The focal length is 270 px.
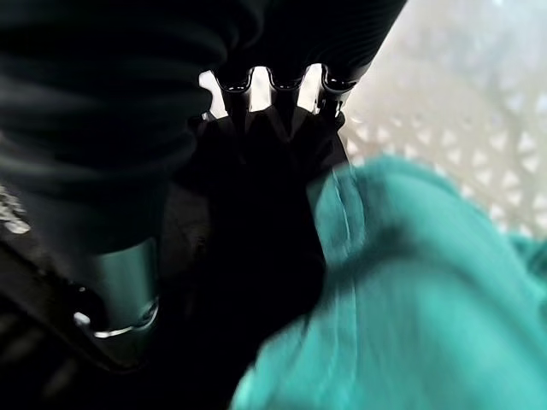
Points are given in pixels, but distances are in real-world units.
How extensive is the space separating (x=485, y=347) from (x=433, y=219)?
4.3 centimetres

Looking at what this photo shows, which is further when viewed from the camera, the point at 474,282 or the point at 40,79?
the point at 474,282

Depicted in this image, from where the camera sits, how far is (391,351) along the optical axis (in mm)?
85

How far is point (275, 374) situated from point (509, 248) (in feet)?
0.318

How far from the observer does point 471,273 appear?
0.304 ft

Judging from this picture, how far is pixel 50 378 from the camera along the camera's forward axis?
0.082 m

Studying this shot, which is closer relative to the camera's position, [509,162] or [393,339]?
[393,339]

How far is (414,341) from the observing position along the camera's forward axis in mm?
85

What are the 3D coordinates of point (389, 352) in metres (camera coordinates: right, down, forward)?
(0.040, 0.043, 0.085)

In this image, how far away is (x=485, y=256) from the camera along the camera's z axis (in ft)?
0.314

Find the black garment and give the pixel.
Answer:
[255, 223]

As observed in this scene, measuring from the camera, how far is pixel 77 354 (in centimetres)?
8.7

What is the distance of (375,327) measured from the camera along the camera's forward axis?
0.088 metres

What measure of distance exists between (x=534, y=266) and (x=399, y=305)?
6.5 centimetres

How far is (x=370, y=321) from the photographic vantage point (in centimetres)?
8.9

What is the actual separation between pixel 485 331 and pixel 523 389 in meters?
0.017

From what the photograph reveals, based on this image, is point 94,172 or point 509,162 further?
point 509,162

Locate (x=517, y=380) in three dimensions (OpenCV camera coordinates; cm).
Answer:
(7.4, 4.7, 7.6)

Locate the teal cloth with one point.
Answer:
(409, 281)
